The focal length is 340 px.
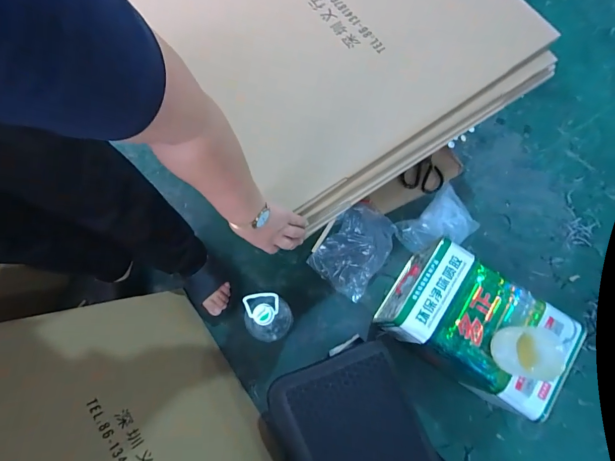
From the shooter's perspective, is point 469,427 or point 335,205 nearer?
point 335,205

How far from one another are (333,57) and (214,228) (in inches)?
23.54

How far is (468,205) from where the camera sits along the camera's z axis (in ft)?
3.42

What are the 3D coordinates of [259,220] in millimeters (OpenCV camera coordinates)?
(-68, -14, 482)

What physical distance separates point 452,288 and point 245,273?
569mm

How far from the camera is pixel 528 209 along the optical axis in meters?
1.02

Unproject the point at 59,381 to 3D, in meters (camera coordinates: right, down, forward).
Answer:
(-0.387, 0.236, 0.527)

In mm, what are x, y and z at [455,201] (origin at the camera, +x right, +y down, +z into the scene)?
(428, -84, 979)

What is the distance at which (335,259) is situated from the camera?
3.196 ft

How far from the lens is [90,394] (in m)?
0.56

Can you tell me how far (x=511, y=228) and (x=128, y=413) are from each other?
106.8 centimetres

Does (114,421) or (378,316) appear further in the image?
(378,316)

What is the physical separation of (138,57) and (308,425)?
2.244 feet

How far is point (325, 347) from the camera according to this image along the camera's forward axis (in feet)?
3.03

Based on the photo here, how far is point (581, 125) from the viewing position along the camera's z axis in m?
1.08

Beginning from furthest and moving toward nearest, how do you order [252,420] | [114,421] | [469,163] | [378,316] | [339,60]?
[469,163], [378,316], [252,420], [339,60], [114,421]

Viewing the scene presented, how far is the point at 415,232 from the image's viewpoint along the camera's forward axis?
95.1 cm

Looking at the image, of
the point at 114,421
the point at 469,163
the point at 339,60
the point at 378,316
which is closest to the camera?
the point at 114,421

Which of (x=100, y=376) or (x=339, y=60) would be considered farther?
(x=339, y=60)

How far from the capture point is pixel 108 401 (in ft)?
1.91

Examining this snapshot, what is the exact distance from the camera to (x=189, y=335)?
855 mm

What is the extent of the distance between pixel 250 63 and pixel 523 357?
784 millimetres

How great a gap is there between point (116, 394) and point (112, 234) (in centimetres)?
29.5
